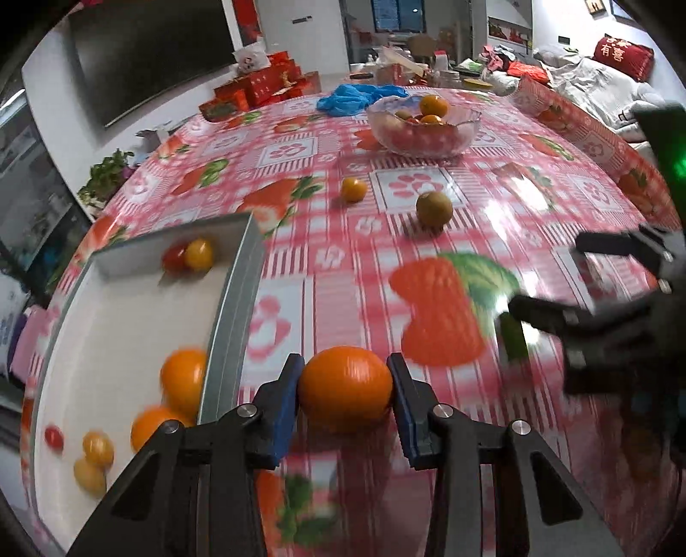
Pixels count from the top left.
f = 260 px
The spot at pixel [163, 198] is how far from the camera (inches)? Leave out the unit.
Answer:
11.3
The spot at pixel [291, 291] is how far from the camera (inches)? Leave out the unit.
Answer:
6.5
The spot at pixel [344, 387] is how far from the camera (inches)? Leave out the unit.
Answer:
3.5
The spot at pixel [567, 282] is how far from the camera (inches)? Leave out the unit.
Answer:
5.5
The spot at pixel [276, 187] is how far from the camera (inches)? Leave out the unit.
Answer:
9.5
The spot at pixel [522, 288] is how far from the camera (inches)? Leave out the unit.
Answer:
5.7
